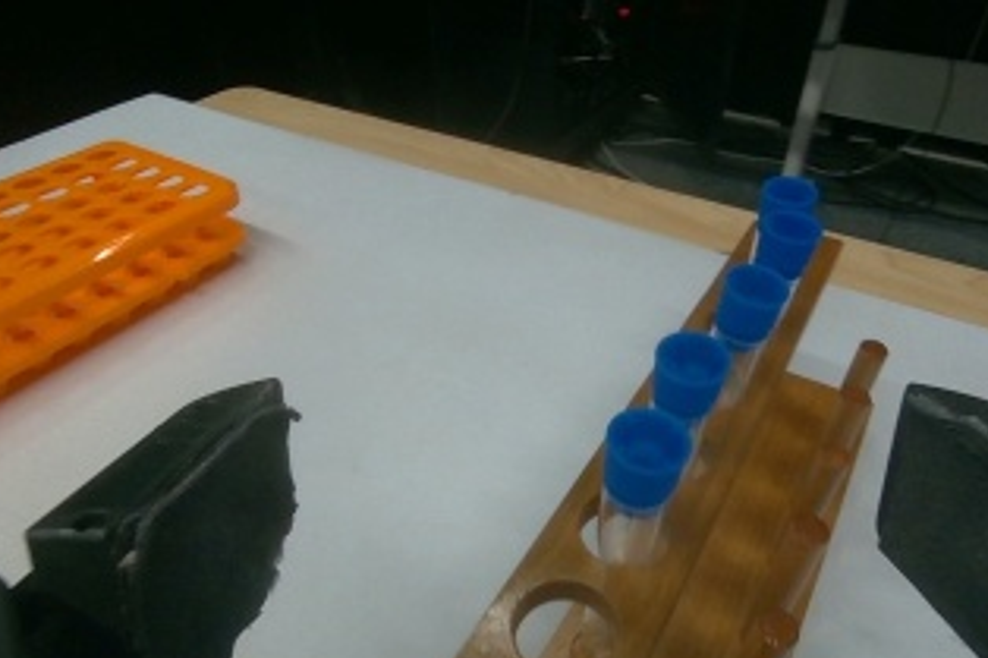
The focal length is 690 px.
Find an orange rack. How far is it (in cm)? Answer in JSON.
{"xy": [4, 275], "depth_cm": 32.1}
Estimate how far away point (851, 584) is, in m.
0.243
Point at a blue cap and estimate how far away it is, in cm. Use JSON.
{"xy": [690, 354], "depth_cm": 15.4}
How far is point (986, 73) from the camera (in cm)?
136.3
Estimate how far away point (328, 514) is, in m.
0.274
